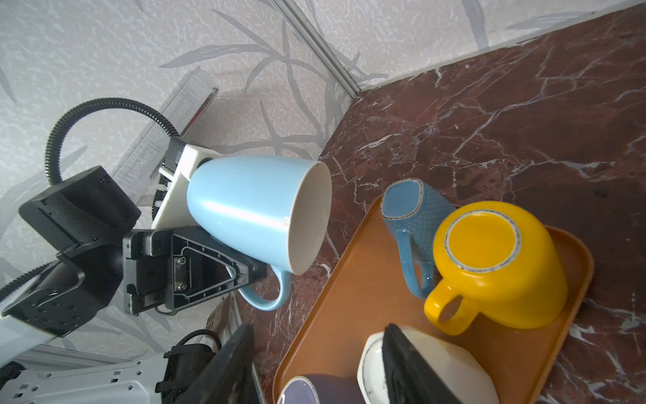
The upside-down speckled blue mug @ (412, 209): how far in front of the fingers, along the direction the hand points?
Looks like 14.3 centimetres.

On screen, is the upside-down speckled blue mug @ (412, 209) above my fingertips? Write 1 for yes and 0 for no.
1.

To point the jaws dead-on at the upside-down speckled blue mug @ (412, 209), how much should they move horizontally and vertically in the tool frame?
Move the gripper 10.4 centimetres to the right and 2.3 centimetres down.

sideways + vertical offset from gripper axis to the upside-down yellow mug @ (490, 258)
The alignment correction needed for the upside-down yellow mug @ (490, 258) in the gripper's frame is 13.4 centimetres to the right and 2.3 centimetres down.

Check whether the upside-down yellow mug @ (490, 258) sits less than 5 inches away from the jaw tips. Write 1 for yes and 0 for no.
0

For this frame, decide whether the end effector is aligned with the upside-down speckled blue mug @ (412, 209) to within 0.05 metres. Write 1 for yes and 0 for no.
0

